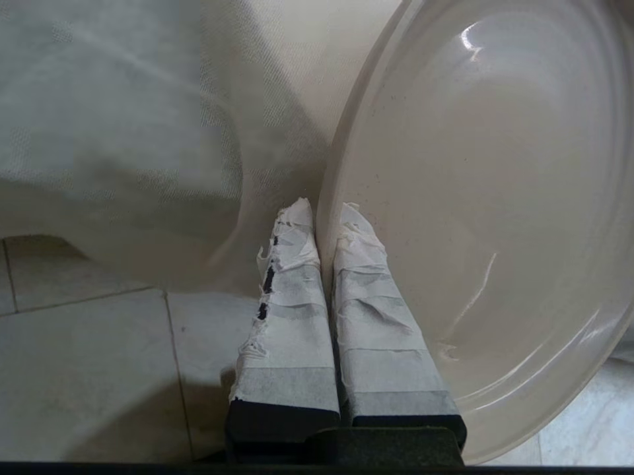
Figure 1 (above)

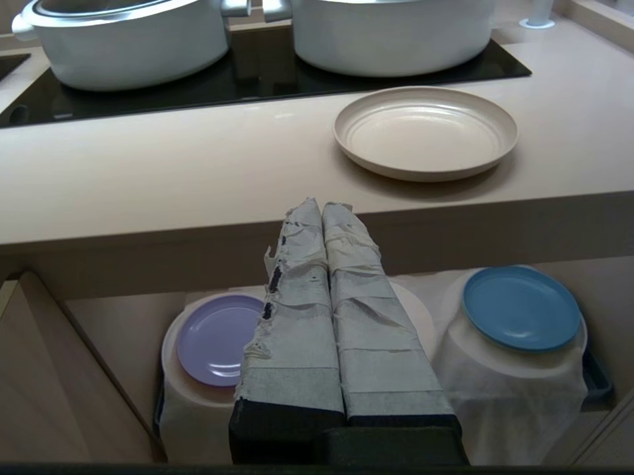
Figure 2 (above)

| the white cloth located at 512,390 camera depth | 74.8cm |
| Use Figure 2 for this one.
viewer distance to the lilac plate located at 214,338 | 80.3cm |
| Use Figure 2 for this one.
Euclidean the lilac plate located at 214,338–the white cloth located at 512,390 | 53.8cm |
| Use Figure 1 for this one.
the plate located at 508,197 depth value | 20.0cm |
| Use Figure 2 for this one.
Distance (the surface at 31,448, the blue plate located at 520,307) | 80.4cm |
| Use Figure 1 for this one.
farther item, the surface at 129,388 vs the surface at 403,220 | the surface at 129,388 |
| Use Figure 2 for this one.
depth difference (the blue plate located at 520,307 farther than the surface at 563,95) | 24.2cm |
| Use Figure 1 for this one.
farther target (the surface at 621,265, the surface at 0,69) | the surface at 621,265 |
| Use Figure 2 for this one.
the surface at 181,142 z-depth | 54.2cm |
